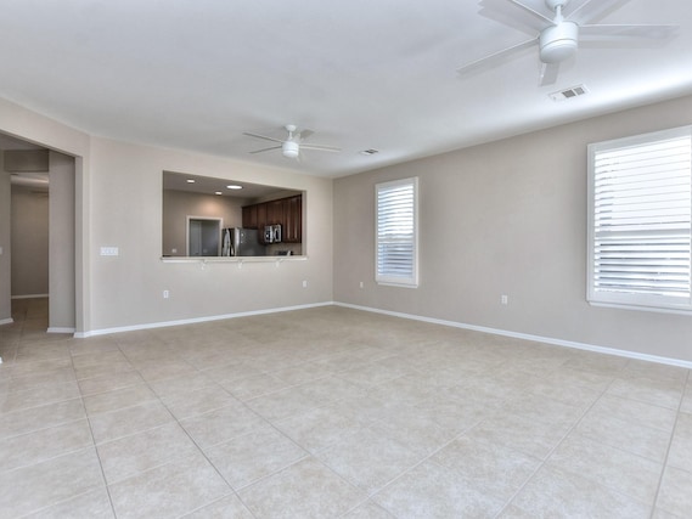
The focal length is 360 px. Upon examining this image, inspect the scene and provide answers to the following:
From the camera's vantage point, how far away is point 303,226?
7.25 meters

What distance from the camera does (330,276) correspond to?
24.8ft

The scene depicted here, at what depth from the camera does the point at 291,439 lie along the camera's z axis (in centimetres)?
220

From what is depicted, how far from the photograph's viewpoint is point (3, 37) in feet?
8.33

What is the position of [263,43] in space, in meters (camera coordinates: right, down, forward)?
(-0.59, -1.55, 2.58)

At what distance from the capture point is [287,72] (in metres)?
3.00

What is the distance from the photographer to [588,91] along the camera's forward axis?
133 inches

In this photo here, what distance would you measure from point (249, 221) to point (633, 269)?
25.9 ft

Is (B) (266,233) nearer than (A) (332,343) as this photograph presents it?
No

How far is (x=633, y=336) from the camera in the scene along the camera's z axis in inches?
149

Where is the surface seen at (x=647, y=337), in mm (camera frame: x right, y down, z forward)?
(3140, 812, 3698)

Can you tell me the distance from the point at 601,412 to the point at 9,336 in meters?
6.64

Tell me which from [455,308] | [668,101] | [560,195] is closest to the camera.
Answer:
[668,101]

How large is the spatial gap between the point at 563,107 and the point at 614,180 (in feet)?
3.16

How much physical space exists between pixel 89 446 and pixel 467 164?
203 inches

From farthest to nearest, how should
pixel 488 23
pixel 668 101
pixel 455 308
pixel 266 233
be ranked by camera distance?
pixel 266 233 → pixel 455 308 → pixel 668 101 → pixel 488 23

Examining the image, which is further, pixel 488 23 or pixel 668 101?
pixel 668 101

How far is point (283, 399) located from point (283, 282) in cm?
420

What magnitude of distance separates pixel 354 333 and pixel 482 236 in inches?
89.2

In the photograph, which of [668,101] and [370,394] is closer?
[370,394]

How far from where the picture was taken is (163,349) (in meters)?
4.16

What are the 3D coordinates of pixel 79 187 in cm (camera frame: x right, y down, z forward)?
(-348, -94, 471)

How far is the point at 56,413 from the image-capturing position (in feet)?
8.29
